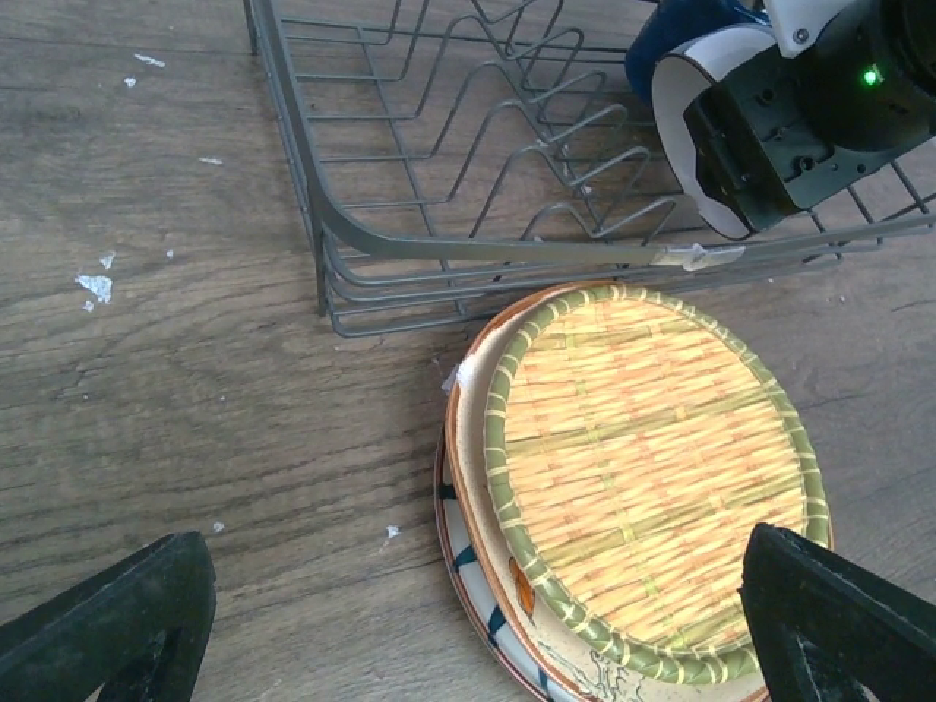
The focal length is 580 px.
Moving straight along its axis, the tool tip reaches the level of the yellow woven plate at pixel x=658, y=467 after 15.1 centimetres.
The axial distance from the jaws to the cream plate at pixel x=474, y=476 is 11.4 centimetres.
